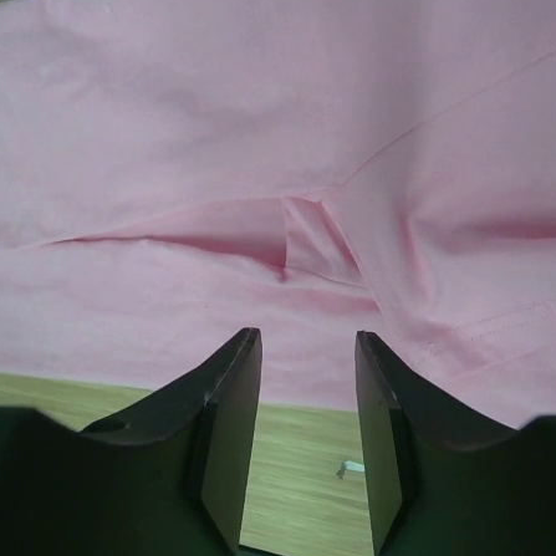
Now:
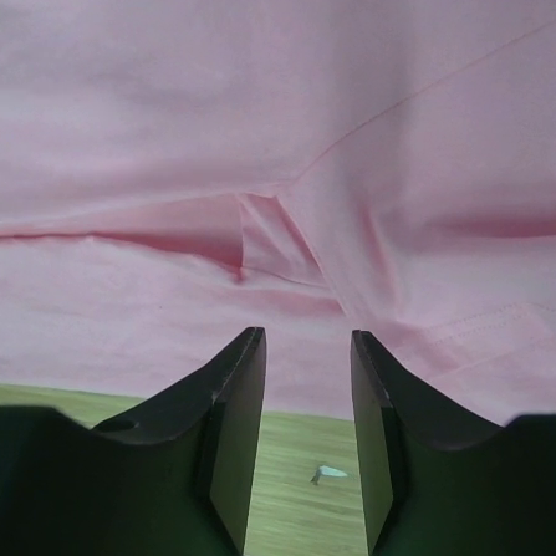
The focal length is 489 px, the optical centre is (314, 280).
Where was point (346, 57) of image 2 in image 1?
[387, 75]
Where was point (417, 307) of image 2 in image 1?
[449, 306]
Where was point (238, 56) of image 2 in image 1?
[289, 75]
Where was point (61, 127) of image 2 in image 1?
[125, 139]
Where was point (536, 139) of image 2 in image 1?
out of view
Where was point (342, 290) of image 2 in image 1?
[379, 289]
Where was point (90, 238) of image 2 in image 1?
[144, 241]
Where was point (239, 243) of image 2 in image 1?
[283, 244]
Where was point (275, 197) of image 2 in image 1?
[319, 201]
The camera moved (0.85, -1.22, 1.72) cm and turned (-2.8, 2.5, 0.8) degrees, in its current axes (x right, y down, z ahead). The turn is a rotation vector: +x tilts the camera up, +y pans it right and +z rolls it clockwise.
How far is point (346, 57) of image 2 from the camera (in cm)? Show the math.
Same point in image 1: (387, 75)
Lens distortion: small
Corrected for the turn = (387, 75) rotated by (2.8, -2.5, -0.8) degrees = (364, 47)
Parallax in x = 364 - 346 = 18 px
Pixels from centre = 364 - 314 = 50 px
Depth = (focal length × move right - pixels from centre × move ahead) / parallax = (489 × 0.85 - 50 × 1.72) / 18 = (415.65 - 86) / 18 = 329.65 / 18 = 18.3 cm
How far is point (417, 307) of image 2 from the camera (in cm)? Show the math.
Same point in image 1: (449, 306)
Lens distortion: small
Corrected for the turn = (449, 306) rotated by (2.8, -2.5, -0.8) degrees = (426, 280)
Parallax in y = 280 - 307 = -27 px
Pixels from centre = 280 - 280 = 0 px
Depth = (focal length × move down - pixels from centre × move ahead) / parallax = (489 × (-1.22) - 0 × 1.72) / (-27) = (-596.58 - 0) / (-27) = -596.58 / (-27) = 22.1 cm
